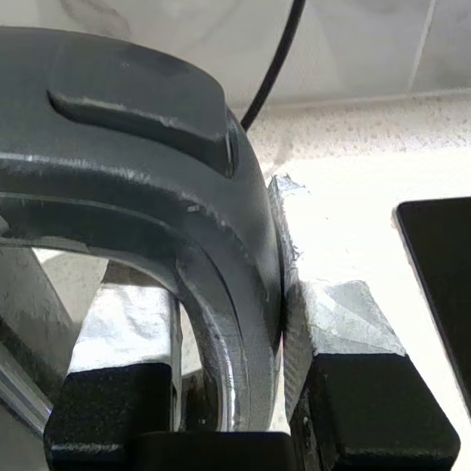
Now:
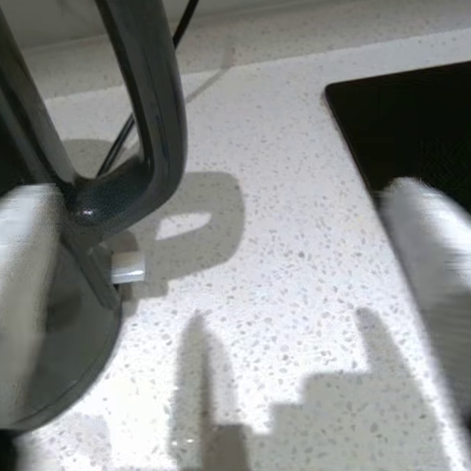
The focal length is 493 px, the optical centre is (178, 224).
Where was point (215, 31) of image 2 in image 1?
[273, 125]
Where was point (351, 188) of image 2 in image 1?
[427, 349]
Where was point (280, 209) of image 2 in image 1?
hidden
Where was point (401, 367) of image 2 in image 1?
out of view
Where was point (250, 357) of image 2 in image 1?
out of view
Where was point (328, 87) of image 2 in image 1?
[401, 205]
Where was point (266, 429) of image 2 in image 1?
out of view
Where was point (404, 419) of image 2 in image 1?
out of view
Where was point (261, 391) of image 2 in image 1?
out of view
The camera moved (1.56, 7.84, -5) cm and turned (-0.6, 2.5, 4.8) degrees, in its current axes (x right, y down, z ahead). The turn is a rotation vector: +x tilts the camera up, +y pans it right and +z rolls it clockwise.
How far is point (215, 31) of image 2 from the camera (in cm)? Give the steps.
Match in image 1: (273, 125)
Lens distortion: small
With the camera's turn undone = (273, 125) rotated by (0.6, -2.5, -4.8) degrees = (242, 114)
Shift in y = 114 - 31 = 83 px
Pixels from centre = 114 - 224 = -110 px
Depth = (focal length * move down - pixels from centre * move ahead) / shift = (493 * 7.84 - (-110) * (-5)) / 83 = (3865.12 - 550) / 83 = 3315.12 / 83 = 39.9 cm
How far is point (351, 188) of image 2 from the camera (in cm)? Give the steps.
Match in image 1: (427, 349)
Lens distortion: small
With the camera's turn undone = (427, 349) rotated by (0.6, -2.5, -4.8) degrees = (409, 321)
Shift in y = 321 - 188 = 133 px
Pixels from centre = 321 - 224 = 97 px
Depth = (focal length * move down - pixels from centre * move ahead) / shift = (493 * 7.84 - 97 * (-5)) / 133 = (3865.12 - (-485)) / 133 = 4350.12 / 133 = 32.7 cm
